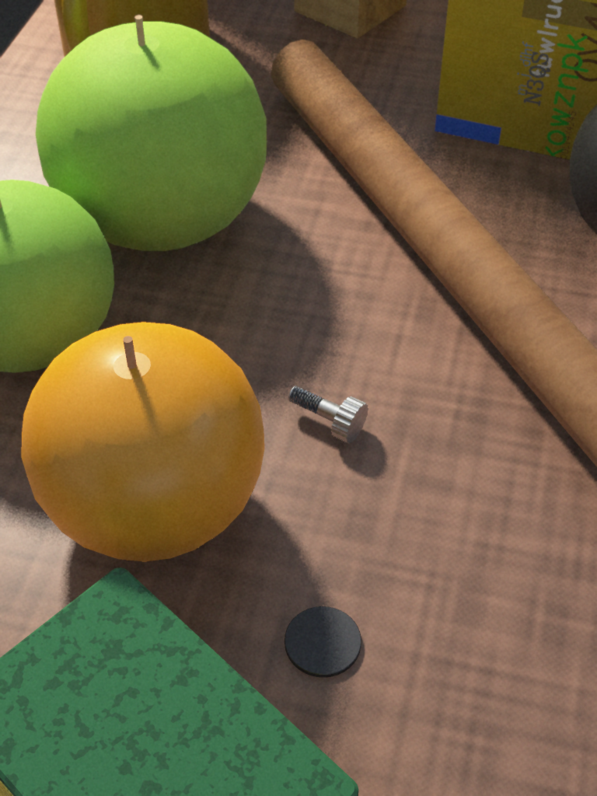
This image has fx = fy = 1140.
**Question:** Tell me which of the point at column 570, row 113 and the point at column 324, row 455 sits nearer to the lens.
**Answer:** point at column 324, row 455

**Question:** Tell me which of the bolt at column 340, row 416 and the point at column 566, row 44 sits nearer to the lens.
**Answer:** bolt at column 340, row 416

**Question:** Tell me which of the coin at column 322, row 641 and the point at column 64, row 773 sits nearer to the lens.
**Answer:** point at column 64, row 773

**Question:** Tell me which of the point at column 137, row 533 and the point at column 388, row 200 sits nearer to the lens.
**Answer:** point at column 137, row 533

